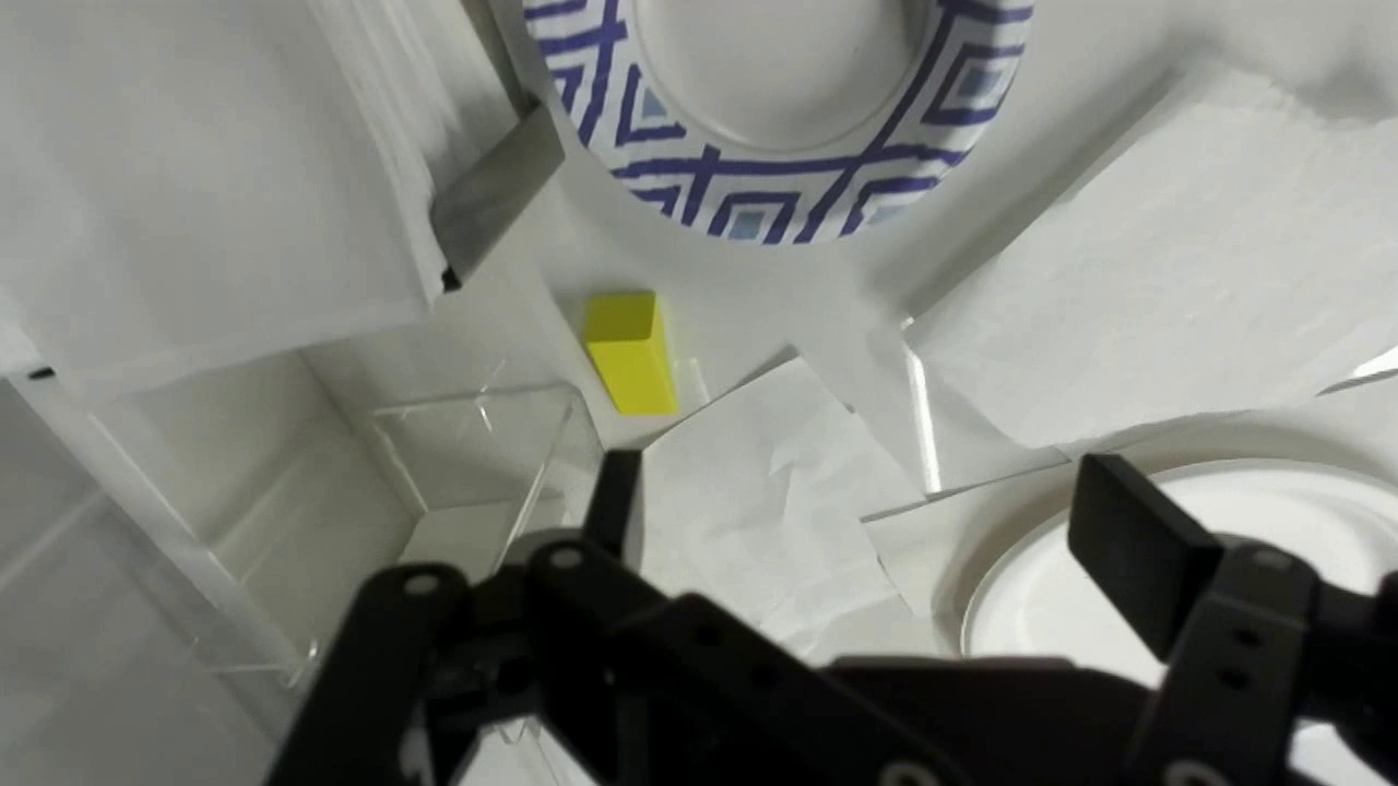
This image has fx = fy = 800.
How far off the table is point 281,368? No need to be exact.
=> 15 millimeters.
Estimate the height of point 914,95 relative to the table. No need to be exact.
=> 18 millimeters.
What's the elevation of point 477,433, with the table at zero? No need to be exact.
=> 0 millimeters.
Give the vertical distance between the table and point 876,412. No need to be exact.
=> 0 millimeters.
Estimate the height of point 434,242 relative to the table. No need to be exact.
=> 112 millimeters.
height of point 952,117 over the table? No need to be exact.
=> 38 millimeters.
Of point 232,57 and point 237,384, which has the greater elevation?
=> Point 232,57.
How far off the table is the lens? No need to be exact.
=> 307 millimeters.
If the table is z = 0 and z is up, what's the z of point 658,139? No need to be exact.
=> 24 millimeters.
